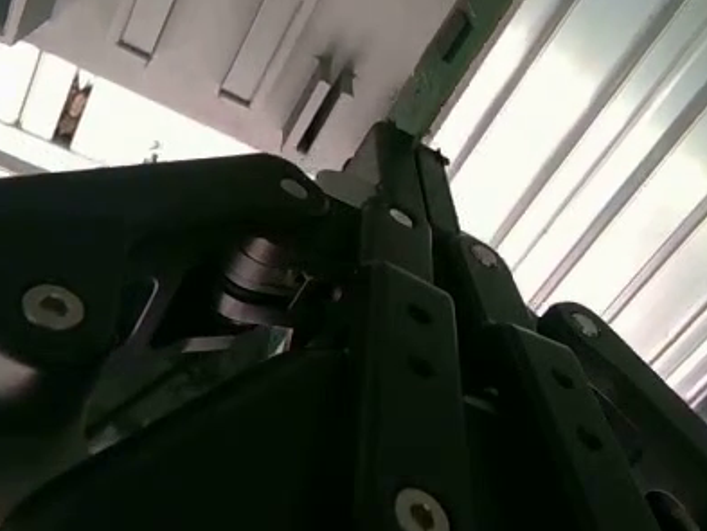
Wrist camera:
Say which is more distant from the camera: the point at [132, 184] or the point at [686, 53]. point at [686, 53]
what is distance of the point at [288, 35] to the camera
In inches, please. 10.5
What is the distance between the camera and the point at [407, 56], in inches? 11.2
